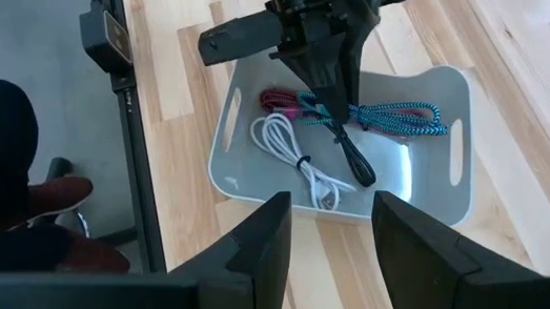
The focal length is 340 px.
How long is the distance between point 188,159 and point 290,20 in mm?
181

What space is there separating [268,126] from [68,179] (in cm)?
97.1

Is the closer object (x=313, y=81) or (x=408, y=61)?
(x=313, y=81)

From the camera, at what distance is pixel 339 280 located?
299 mm

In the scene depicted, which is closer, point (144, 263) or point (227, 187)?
point (227, 187)

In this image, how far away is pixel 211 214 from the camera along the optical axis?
1.100 feet

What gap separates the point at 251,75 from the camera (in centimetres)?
31.2

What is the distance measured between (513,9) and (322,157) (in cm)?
29.7

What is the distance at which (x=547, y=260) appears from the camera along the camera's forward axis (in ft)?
0.97

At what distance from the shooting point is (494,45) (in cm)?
36.8

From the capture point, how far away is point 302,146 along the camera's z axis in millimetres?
342

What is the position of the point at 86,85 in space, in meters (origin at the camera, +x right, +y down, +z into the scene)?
(-0.737, -0.271, 1.386)

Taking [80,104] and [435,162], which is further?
[80,104]

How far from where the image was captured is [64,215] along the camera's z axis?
3.579ft

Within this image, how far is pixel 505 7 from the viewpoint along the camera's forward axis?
383mm

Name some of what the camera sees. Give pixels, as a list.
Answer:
- black cable (349, 152)

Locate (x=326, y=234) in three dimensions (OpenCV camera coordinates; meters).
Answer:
(0.048, 0.074, 0.313)

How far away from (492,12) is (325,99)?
0.892ft
